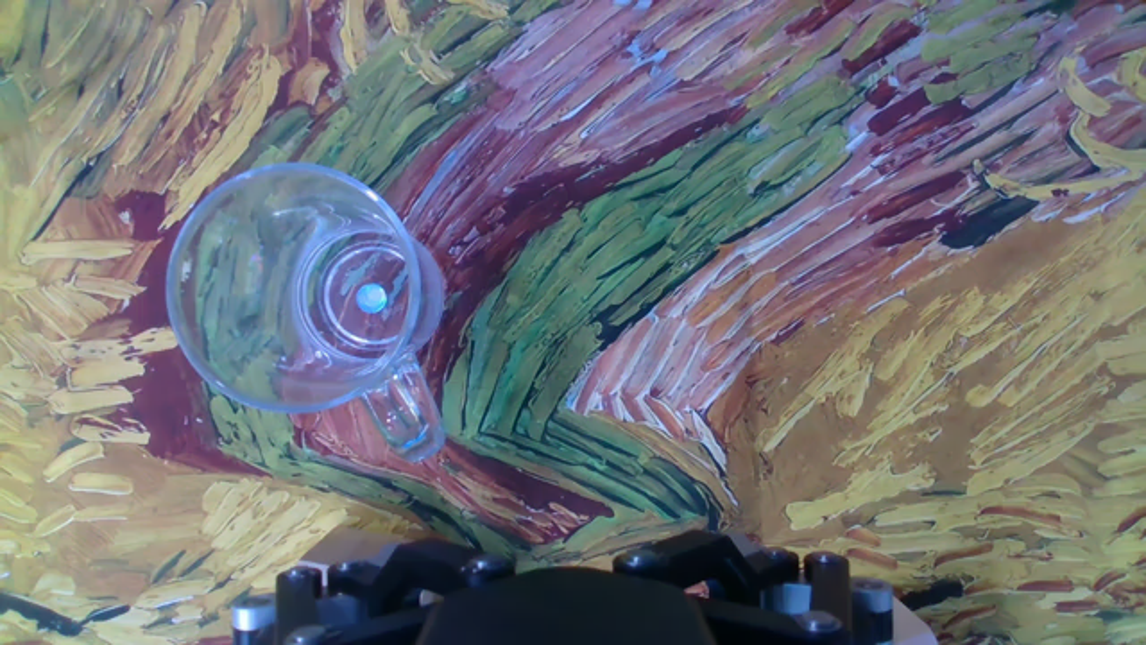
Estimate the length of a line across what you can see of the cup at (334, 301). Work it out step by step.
Real span ≈ 13.5 cm
Endpoints: (174, 247), (430, 334)
Span in pixels = √((430 − 174)² + (334 − 247)²) = 270 px
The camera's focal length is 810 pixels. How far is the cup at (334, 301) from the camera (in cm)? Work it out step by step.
Depth = focal length × real span / span in pixels = 810 × 13.5 / 270 = 40.5 cm
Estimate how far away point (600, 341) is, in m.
0.418
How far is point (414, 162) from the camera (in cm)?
41.7
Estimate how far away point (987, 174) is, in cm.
42.3
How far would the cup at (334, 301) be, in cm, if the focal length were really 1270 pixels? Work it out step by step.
Depth = focal length × real span / span in pixels = 1270 × 13.5 / 270 = 63.5 cm
